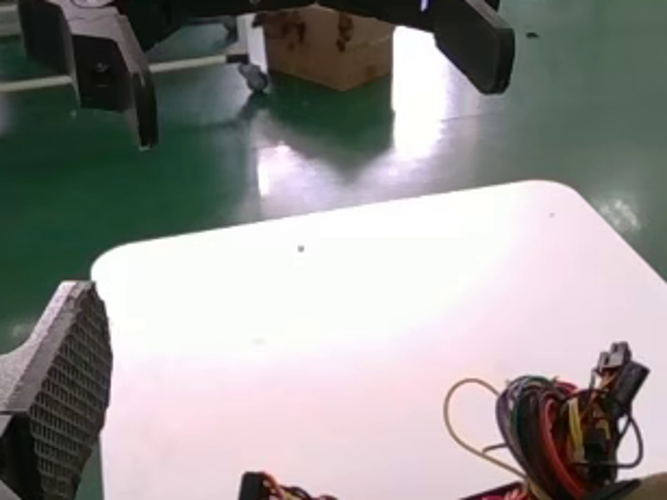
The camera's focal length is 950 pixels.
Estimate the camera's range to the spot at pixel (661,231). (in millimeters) roughly 2075mm
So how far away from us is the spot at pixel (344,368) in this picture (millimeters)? roughly 859mm
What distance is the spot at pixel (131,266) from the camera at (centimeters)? roughly 99.8cm
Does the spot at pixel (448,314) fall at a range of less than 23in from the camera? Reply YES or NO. NO
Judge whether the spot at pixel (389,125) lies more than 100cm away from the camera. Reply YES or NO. YES
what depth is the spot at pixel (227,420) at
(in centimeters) roughly 80.5cm
